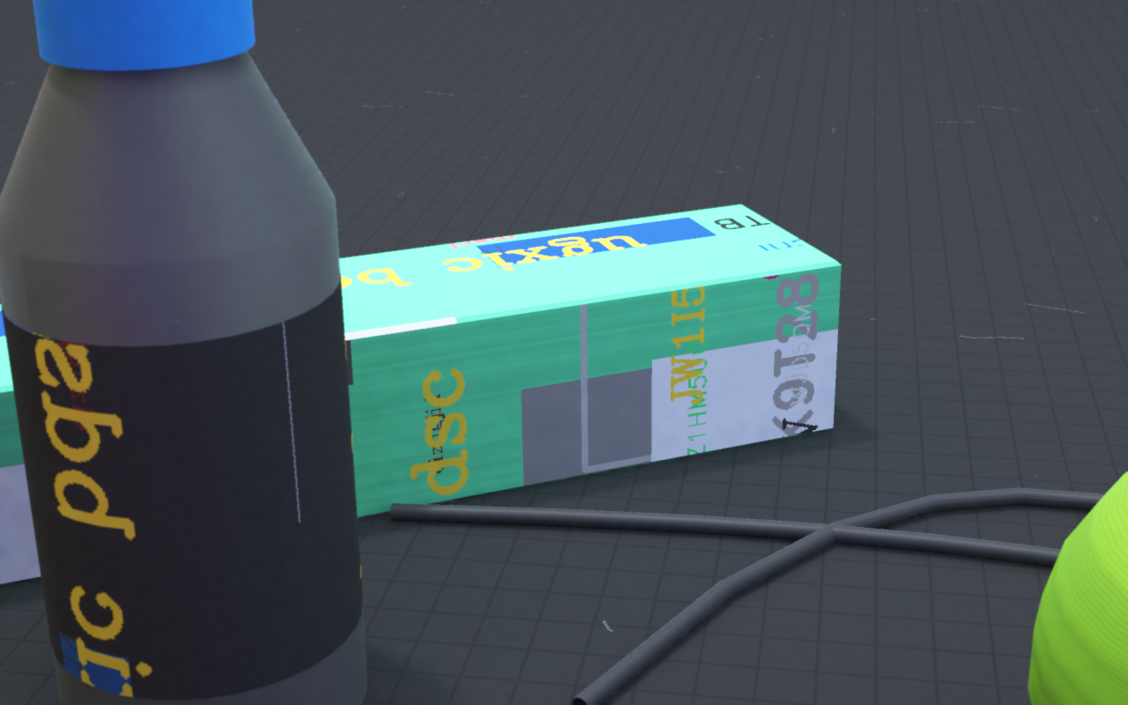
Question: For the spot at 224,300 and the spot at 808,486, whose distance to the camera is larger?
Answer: The spot at 808,486 sits farther back.

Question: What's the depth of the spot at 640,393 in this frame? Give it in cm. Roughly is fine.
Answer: Its depth is about 35 cm.

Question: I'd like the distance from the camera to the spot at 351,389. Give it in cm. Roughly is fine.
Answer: It's roughly 33 cm from the lens.

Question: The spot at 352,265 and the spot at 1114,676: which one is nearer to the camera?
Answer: The nearer one is the spot at 1114,676.

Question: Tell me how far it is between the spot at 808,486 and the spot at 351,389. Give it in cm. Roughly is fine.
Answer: The distance is about 10 cm.

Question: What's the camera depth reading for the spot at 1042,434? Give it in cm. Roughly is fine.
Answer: It's 37 cm away.

